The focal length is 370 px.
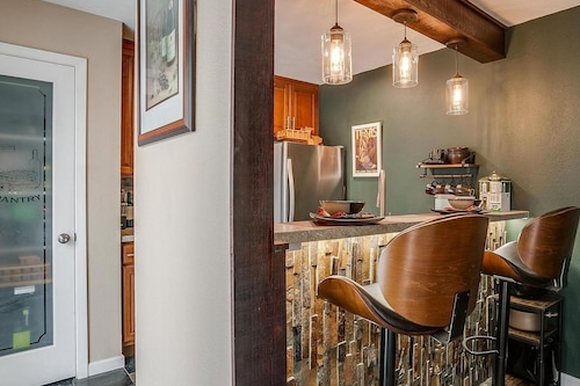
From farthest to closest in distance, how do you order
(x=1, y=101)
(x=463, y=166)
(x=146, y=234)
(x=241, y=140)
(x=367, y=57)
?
(x=367, y=57), (x=463, y=166), (x=1, y=101), (x=146, y=234), (x=241, y=140)

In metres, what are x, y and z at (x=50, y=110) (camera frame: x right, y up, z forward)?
(-1.62, 0.56, 2.59)

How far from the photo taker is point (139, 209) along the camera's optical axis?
1850 mm

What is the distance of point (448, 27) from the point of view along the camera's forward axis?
2307 millimetres

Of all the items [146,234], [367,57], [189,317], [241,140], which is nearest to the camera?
[241,140]

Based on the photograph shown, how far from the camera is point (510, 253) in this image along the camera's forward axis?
6.43 feet

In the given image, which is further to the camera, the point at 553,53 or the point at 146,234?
the point at 553,53

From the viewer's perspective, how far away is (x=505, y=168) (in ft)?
9.09

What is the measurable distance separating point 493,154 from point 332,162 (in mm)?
1658

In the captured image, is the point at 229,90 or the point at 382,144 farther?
the point at 382,144

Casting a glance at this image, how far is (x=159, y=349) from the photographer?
160 centimetres

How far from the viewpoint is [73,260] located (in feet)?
8.70

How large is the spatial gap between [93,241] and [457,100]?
2.83 metres

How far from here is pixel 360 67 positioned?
3816 mm

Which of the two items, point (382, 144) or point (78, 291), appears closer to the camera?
point (78, 291)

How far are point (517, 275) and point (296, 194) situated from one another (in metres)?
2.29

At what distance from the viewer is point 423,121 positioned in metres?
3.37

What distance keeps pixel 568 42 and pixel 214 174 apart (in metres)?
2.69

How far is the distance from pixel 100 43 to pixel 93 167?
905 mm

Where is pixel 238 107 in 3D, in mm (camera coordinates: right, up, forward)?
(-143, 241, 1041)

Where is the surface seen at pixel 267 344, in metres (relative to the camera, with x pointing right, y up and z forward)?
(-0.06, -0.45, 1.10)

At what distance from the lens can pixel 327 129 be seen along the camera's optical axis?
4398mm

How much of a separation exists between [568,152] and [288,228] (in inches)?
87.8
